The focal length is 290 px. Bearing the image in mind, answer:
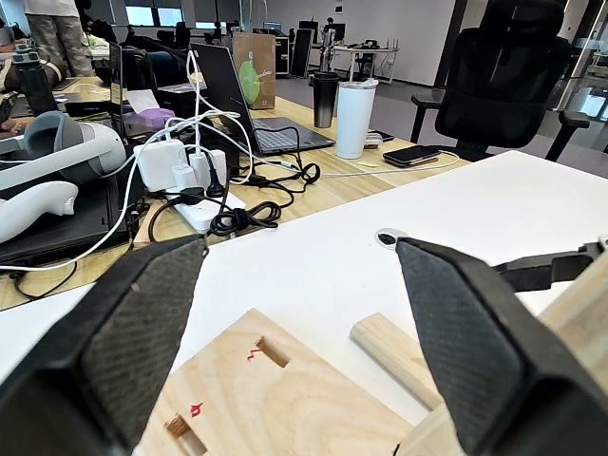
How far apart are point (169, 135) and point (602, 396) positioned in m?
0.553

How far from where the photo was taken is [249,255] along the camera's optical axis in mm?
423

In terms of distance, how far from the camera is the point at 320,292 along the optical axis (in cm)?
36.8

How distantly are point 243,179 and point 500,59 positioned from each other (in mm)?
1436

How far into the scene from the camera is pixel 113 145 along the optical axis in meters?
0.505

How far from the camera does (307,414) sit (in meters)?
0.216

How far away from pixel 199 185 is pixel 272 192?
0.159 meters

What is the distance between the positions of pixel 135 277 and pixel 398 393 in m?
0.272

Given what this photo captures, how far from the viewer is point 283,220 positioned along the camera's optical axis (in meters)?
0.518

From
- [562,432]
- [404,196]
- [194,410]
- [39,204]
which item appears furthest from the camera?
[404,196]

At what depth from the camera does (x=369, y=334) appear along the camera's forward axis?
0.992 feet

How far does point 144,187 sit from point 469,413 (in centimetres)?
55.7

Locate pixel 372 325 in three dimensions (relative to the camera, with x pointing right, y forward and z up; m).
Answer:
(0.076, 0.310, -0.097)

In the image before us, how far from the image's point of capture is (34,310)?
328 mm

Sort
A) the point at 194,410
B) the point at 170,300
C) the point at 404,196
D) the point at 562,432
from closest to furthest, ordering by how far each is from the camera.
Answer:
the point at 562,432
the point at 170,300
the point at 194,410
the point at 404,196

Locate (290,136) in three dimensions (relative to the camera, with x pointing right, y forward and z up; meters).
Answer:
(-0.037, 0.897, 0.309)

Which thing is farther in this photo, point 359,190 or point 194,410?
point 359,190

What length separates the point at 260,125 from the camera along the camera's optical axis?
980 mm

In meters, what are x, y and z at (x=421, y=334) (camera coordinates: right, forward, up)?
(0.035, 0.084, -0.029)

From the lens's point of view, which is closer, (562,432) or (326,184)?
(562,432)

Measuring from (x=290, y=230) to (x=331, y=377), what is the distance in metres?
0.275

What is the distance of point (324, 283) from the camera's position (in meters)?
0.380

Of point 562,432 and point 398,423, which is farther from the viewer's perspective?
point 398,423
